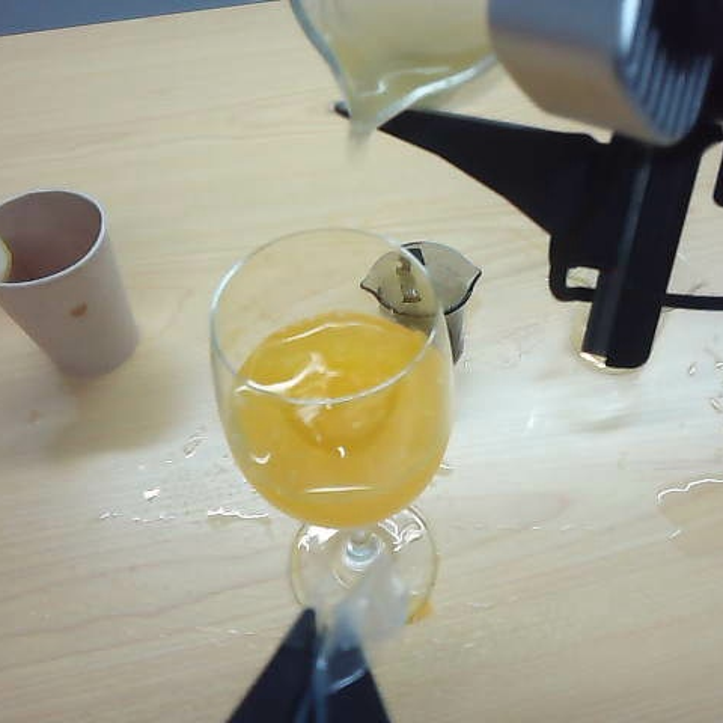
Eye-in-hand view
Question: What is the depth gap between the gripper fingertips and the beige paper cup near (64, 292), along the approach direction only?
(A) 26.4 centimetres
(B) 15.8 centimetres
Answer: A

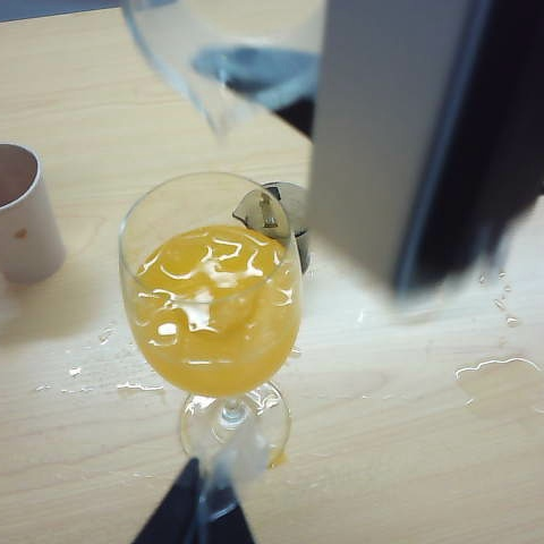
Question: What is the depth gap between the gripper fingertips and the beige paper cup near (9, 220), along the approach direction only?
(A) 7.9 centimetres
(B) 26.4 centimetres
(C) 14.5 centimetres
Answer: B

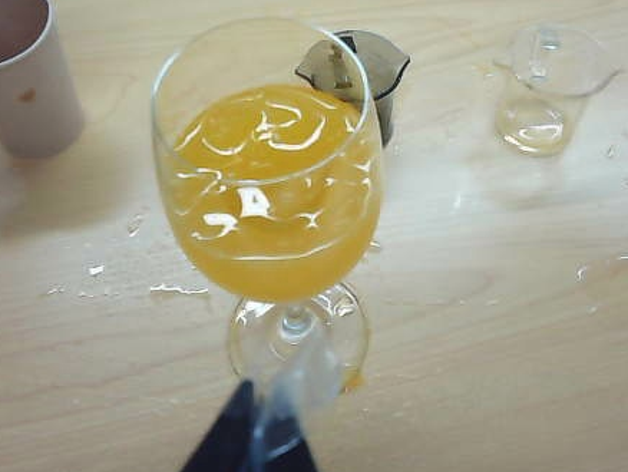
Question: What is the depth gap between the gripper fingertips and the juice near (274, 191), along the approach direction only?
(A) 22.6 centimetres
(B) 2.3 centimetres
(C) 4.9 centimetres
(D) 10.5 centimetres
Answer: D

